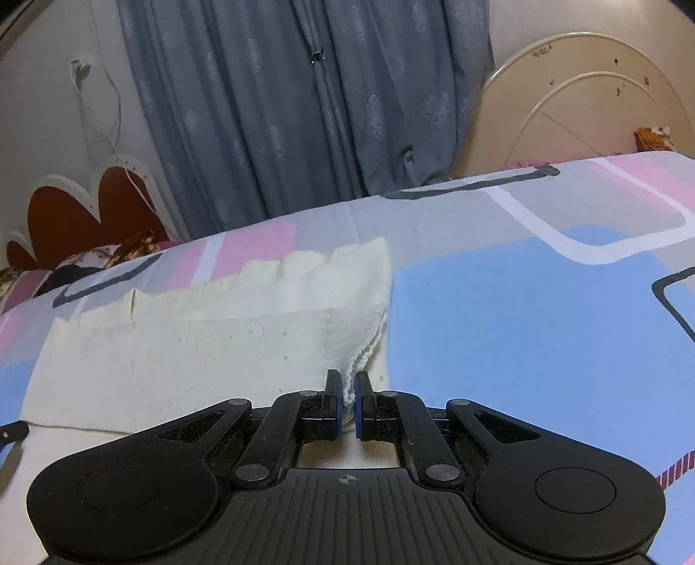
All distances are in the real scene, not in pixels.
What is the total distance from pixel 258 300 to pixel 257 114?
0.999 meters

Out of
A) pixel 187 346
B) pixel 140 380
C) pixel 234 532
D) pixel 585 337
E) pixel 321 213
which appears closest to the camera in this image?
pixel 234 532

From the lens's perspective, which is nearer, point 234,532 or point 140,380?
point 234,532

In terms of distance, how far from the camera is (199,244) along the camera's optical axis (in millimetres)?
389

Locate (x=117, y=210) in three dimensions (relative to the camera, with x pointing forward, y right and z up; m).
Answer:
(1.128, -1.009, 0.420)

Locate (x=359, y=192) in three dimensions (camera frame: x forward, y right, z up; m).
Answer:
(1.153, 0.048, 0.419)

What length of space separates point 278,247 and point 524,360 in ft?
0.831

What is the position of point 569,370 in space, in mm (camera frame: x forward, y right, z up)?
(146, 123, -36)

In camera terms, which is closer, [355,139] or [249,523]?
[249,523]

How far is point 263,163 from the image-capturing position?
1.061 meters

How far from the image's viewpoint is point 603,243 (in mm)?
216

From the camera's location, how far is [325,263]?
0.270m

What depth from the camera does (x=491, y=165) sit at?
110.8cm

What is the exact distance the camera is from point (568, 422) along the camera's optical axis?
12.6 cm

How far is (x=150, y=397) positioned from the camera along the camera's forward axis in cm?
17.6

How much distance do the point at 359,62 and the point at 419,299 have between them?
102.1 cm

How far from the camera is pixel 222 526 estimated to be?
4.2 cm

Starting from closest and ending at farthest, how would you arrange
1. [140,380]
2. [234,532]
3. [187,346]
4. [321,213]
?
[234,532], [140,380], [187,346], [321,213]

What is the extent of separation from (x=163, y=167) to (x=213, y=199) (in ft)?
0.915

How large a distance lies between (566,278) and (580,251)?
4.5 cm

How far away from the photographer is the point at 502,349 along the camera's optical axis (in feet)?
0.556

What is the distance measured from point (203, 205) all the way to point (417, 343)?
3.954 feet

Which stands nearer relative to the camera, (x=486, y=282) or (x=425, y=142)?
(x=486, y=282)
